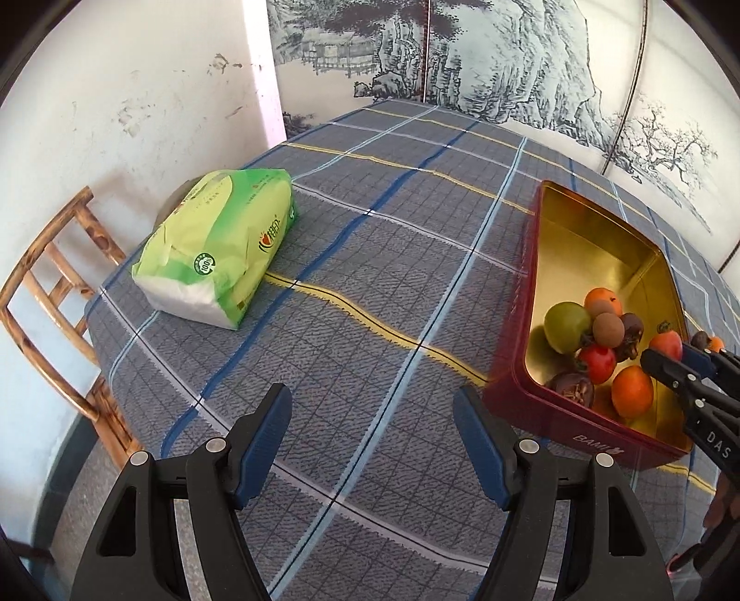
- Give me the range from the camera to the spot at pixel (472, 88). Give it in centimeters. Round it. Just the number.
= 48
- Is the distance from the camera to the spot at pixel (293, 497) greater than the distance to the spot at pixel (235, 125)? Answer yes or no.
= No.
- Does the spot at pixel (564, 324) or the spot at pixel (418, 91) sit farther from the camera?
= spot at pixel (418, 91)
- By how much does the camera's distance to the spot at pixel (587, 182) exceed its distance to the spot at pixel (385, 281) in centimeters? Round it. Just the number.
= 14
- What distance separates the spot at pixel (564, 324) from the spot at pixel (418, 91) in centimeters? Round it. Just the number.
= 69
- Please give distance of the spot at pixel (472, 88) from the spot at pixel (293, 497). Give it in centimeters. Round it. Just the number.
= 78
